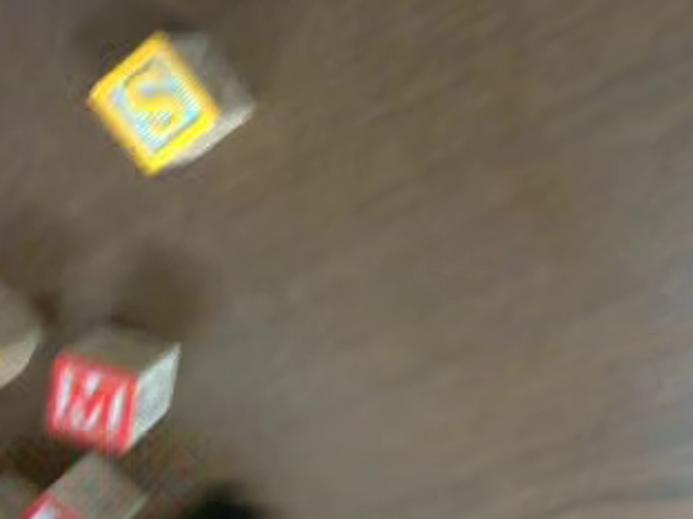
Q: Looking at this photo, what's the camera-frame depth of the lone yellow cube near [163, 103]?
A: About 23.3 centimetres from the camera.
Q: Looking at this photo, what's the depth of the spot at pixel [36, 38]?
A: About 27.2 centimetres from the camera.
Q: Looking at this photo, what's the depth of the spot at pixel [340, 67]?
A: About 24.6 centimetres from the camera.
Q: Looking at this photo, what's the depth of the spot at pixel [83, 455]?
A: About 32.0 centimetres from the camera.
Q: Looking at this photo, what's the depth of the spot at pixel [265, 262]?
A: About 27.4 centimetres from the camera.
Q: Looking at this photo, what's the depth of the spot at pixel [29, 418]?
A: About 32.1 centimetres from the camera.
